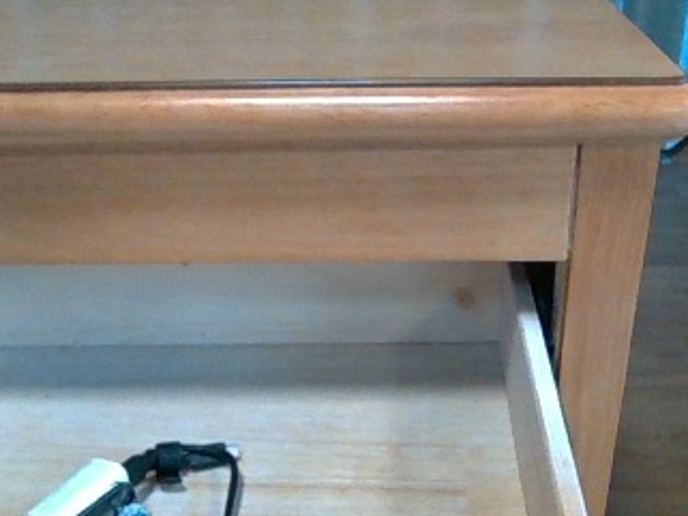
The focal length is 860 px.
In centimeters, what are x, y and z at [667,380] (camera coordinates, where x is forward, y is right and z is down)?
(99.1, 38.8, 14.6)

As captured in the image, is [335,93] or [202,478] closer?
[335,93]

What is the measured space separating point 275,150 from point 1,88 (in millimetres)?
122

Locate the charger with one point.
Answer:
[80, 497]

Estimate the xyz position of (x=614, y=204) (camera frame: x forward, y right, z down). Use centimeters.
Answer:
(39.6, 12.7, -2.5)

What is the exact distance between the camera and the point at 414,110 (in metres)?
0.372

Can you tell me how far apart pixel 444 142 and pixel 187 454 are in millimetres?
216

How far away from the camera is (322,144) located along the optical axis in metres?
0.386

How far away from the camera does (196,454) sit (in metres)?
0.458

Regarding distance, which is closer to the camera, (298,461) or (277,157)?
(277,157)

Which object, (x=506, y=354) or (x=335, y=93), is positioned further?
(x=506, y=354)

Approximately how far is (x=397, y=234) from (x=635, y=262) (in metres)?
0.118

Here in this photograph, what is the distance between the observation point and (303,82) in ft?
1.247

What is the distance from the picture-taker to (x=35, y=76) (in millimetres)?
401

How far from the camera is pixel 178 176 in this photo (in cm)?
40.3

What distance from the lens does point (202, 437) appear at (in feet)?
1.561

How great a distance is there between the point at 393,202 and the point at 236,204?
0.241ft

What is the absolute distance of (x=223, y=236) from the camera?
0.417m
